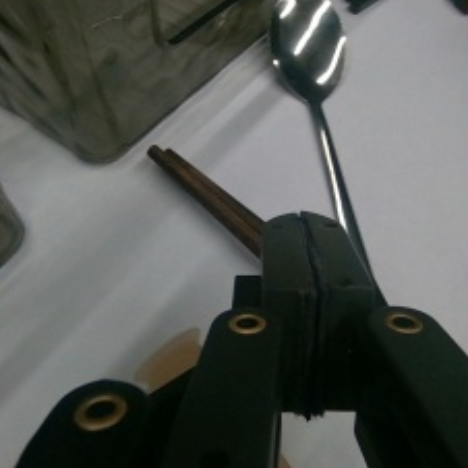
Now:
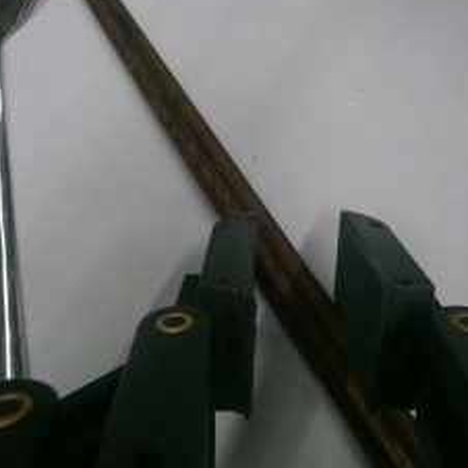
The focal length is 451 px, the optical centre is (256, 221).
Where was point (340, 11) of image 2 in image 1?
out of view
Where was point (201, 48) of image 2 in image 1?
[456, 131]
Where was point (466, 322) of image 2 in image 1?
on the gripper
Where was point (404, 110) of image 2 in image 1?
out of view
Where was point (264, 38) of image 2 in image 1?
out of view
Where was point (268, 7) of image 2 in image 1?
out of view
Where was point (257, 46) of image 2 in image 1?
out of view
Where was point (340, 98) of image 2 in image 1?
out of view
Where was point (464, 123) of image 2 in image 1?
out of view
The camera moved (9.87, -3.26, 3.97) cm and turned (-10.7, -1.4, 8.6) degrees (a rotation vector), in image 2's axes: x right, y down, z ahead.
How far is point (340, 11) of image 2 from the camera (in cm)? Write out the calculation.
Match in image 1: out of view, so can't triangulate
Depth by eye ~ 14.6 cm
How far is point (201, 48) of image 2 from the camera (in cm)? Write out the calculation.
Match in image 1: (456, 131)
Lens distortion: small
Without the rotation = (456, 131) rotated by (10.7, 1.4, -8.6) degrees = (459, 5)
Disparity in x = 459 - 201 = 258 px
Pixels from centre = 459 - 256 = 203 px
Depth = (focal length * move right - pixels from centre * move ahead) / disparity = (451 * 9.87 - 203 * 3.97) / 258 = (4451.37 - 805.91) / 258 = 3645.46 / 258 = 14.1 cm
